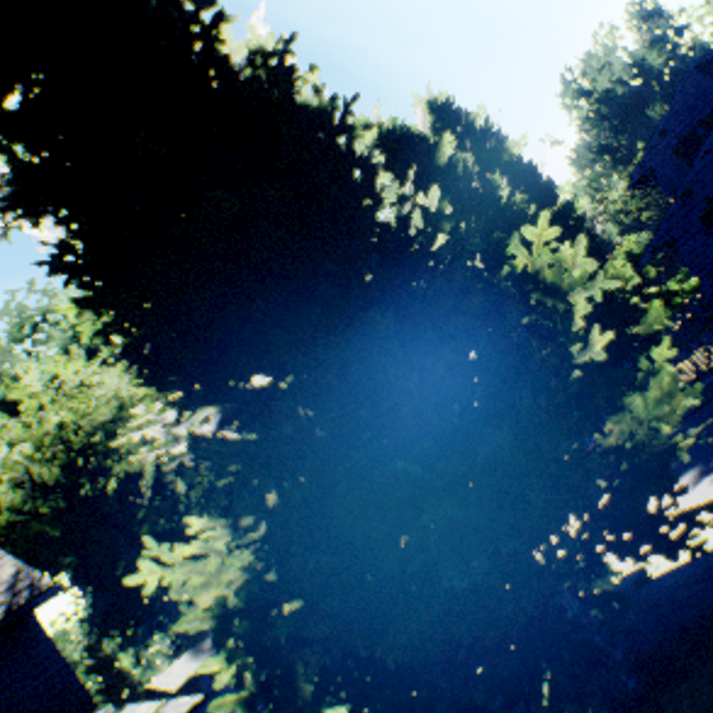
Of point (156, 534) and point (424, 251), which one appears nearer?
point (424, 251)

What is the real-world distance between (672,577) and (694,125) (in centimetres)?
3116

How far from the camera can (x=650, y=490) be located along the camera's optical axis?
847cm

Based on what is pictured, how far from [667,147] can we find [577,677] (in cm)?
3330

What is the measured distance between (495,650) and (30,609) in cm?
1118

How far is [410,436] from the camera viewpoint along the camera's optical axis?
32.0 ft

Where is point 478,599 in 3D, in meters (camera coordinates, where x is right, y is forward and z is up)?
(1.31, 8.30, -2.45)

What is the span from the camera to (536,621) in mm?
9645

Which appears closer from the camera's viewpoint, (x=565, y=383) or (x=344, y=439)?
(x=565, y=383)

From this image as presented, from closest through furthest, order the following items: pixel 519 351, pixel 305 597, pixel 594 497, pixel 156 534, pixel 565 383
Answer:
pixel 565 383, pixel 305 597, pixel 519 351, pixel 594 497, pixel 156 534

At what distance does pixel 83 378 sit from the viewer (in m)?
34.1

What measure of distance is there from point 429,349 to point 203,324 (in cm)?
269

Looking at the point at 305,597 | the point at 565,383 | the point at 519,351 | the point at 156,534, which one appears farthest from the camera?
the point at 156,534

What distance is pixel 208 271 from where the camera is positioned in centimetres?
995

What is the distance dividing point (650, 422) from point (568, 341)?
3.21 metres

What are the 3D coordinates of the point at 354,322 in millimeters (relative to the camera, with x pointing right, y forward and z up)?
(23, 9616, 458)

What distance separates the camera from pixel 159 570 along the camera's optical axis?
34.7 ft

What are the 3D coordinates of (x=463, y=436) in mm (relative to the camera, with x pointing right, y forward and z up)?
(1384, 9795, -956)

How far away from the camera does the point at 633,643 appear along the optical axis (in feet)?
34.8

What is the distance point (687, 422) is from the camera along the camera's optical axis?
2188 centimetres

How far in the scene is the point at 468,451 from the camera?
959 centimetres

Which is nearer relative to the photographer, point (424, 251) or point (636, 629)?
point (424, 251)

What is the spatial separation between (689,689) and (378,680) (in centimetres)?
352
